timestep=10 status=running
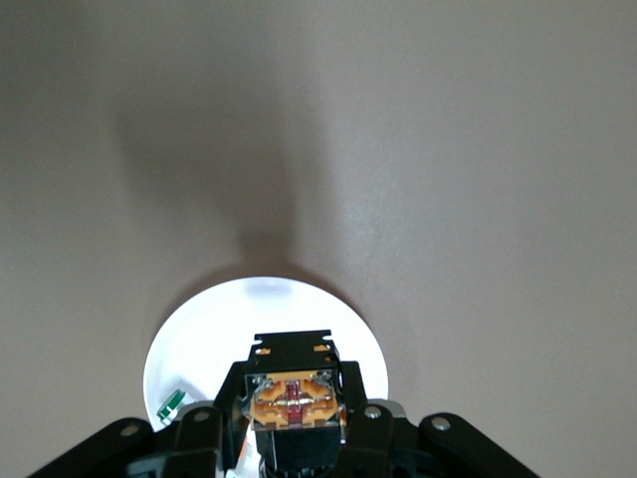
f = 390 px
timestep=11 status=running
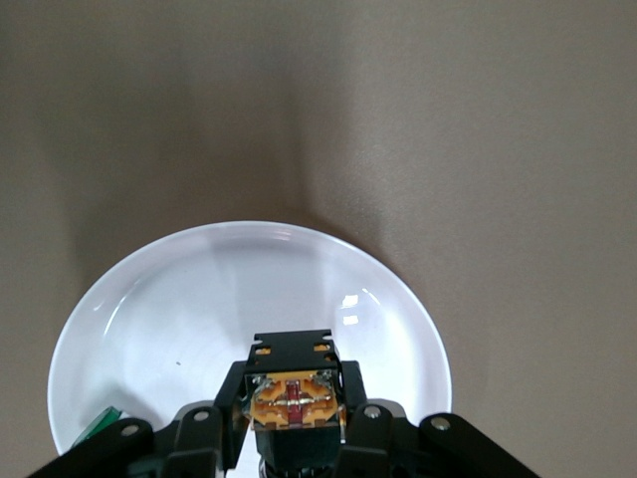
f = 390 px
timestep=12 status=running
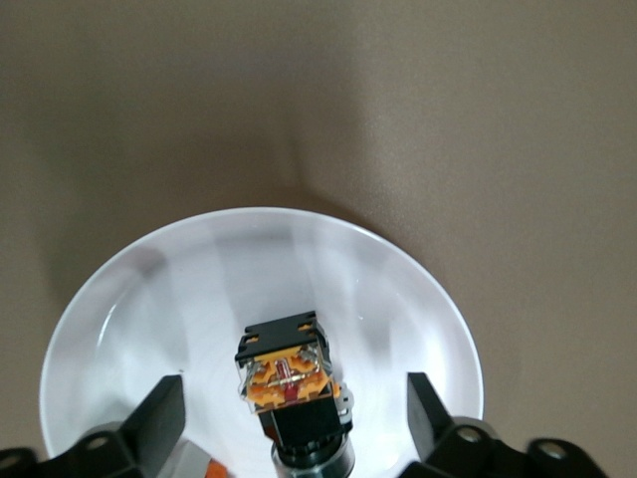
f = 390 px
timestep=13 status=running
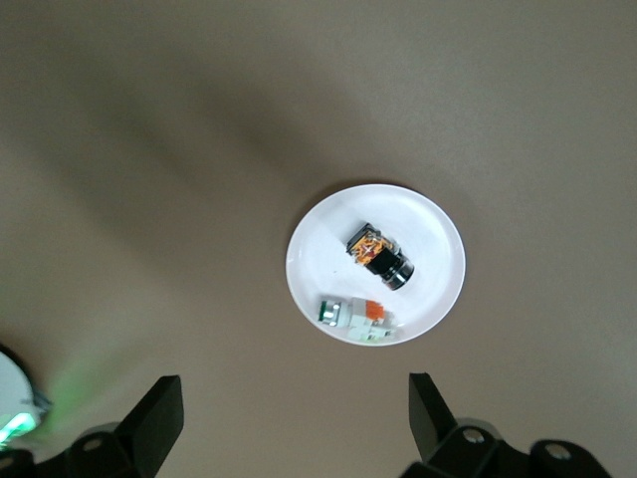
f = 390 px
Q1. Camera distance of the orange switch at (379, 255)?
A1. 38.0 centimetres.

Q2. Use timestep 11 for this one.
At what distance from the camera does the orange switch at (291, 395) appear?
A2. 13.4 centimetres.

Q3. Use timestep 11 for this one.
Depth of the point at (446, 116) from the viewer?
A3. 16.9 centimetres.

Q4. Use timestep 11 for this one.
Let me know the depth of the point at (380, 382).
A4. 19.2 centimetres.

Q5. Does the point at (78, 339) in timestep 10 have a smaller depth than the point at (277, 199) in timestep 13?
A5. Yes.

